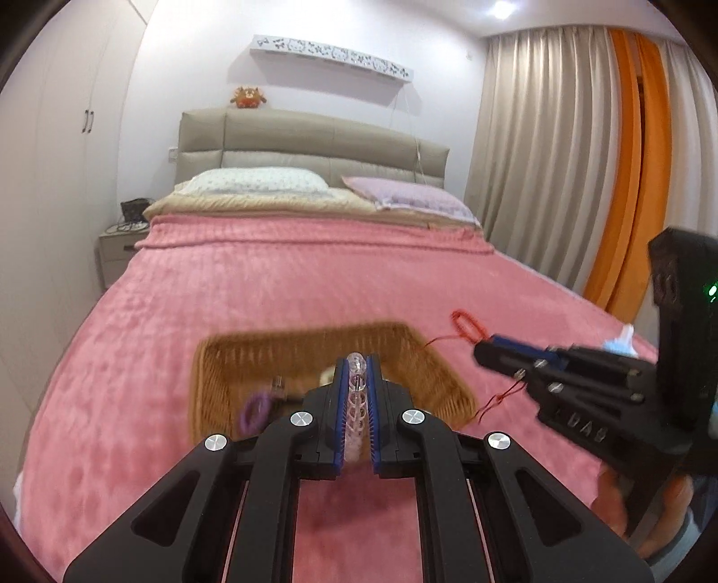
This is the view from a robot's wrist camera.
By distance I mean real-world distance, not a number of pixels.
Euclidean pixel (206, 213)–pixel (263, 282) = 56.9 cm
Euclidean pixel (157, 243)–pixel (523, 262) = 218.7 cm
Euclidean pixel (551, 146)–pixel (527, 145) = 23.2 cm
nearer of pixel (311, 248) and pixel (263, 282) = pixel (263, 282)
